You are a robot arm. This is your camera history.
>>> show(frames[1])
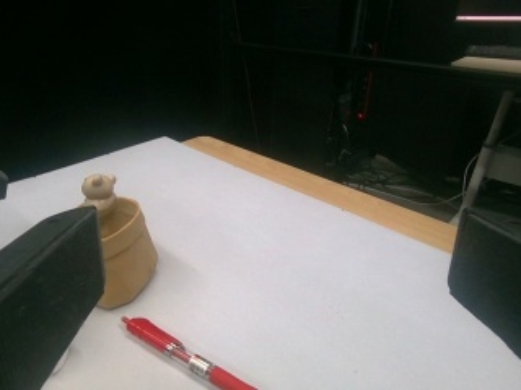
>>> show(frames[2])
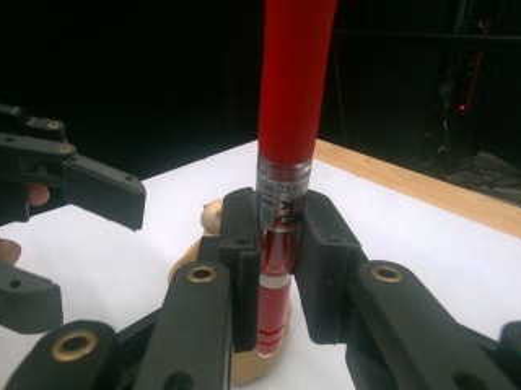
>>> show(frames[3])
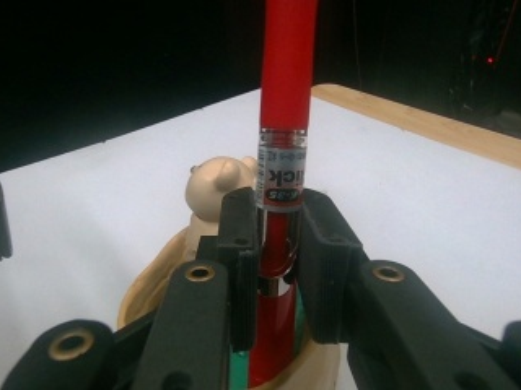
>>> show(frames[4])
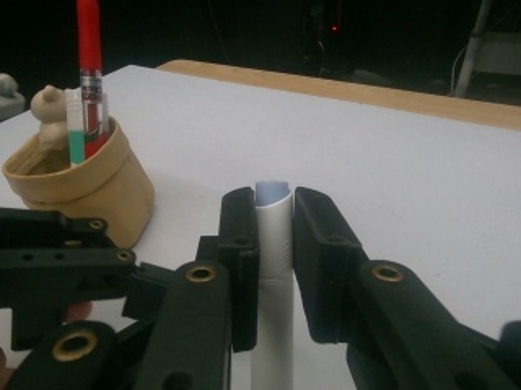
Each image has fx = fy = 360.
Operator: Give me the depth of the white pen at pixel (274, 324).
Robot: 0.3ft
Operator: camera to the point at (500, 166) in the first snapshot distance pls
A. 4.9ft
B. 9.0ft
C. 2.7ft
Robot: A. 4.9ft
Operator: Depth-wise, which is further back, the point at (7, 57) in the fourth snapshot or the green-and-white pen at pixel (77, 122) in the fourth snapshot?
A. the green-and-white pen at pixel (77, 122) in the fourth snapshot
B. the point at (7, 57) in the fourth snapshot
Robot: B. the point at (7, 57) in the fourth snapshot
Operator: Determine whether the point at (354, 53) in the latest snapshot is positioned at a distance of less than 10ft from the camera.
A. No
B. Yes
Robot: B. Yes
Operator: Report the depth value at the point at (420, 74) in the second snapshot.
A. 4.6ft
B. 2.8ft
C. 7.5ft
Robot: A. 4.6ft
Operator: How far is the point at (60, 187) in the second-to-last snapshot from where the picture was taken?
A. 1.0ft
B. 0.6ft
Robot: A. 1.0ft
